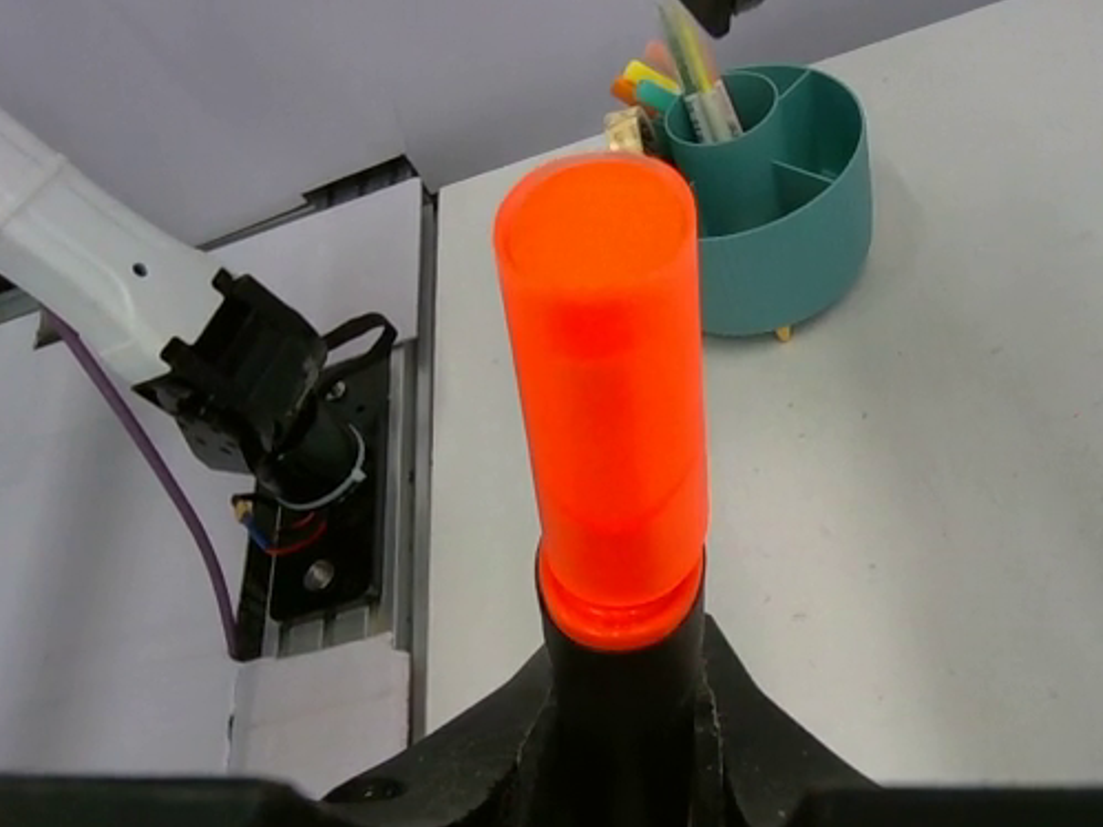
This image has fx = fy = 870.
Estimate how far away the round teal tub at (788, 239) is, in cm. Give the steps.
Physical span ~ 13.9 cm
Edge pixels: (745, 66), (808, 317)
Span in the image = sqrt((808 - 745)**2 + (317 - 66)**2) = 259 px
Distance from the camera = focal length * physical span / span in the image = 870 * 13.9 / 259 = 46.7 cm
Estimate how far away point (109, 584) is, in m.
0.579
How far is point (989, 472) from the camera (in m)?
0.446
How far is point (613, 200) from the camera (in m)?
0.063
